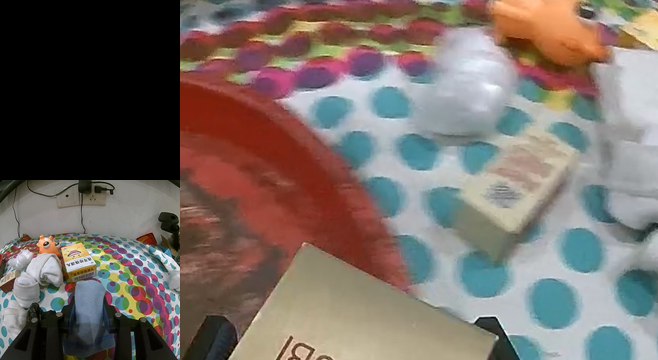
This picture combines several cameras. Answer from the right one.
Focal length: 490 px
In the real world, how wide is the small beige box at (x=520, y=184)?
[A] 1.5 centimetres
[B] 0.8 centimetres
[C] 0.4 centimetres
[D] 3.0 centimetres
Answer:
[D]
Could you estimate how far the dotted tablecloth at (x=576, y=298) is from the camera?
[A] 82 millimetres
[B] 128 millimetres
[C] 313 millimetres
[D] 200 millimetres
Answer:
[D]
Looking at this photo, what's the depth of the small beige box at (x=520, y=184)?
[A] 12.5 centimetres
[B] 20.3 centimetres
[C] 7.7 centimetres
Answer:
[B]
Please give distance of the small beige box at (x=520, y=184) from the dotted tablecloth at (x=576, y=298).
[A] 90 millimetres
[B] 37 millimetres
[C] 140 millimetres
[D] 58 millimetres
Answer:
[D]
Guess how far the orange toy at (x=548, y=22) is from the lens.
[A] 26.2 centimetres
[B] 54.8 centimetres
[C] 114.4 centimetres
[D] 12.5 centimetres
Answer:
[A]
